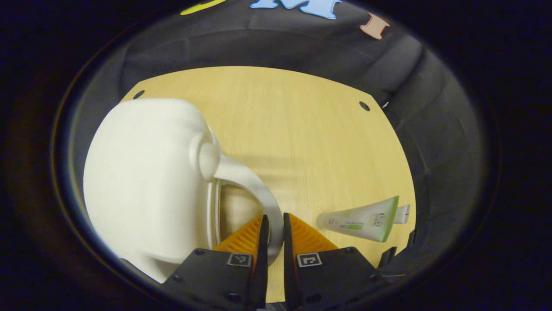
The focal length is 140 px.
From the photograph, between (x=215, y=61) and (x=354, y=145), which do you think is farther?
(x=215, y=61)

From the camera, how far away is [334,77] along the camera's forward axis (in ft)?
2.130

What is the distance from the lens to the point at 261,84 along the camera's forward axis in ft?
1.088

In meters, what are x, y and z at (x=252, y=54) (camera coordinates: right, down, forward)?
(-0.109, -0.554, 0.466)

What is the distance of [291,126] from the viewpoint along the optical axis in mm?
289

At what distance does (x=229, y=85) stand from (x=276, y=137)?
0.218 metres

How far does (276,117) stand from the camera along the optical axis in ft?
0.953

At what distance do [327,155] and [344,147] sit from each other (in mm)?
63

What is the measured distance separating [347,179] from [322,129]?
0.142 metres

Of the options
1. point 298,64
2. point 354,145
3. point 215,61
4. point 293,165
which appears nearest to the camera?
point 293,165

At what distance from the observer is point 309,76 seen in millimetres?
406

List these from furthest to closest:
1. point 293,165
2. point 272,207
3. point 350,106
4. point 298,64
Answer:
point 298,64 → point 350,106 → point 293,165 → point 272,207

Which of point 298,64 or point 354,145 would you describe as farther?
point 298,64

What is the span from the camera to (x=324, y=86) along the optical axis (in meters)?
0.398

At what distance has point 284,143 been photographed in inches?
10.58

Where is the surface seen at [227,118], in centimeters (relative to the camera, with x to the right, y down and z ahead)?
(-10.1, -9.4, 26.5)

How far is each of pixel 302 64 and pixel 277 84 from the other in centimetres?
44.0

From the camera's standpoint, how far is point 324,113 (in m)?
0.330

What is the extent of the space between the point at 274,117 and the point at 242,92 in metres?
0.119

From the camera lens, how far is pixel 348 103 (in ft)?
1.263

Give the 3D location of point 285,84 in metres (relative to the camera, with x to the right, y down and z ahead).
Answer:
(0.027, -0.243, 0.352)

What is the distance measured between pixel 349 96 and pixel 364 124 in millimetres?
148

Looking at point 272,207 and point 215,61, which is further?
point 215,61
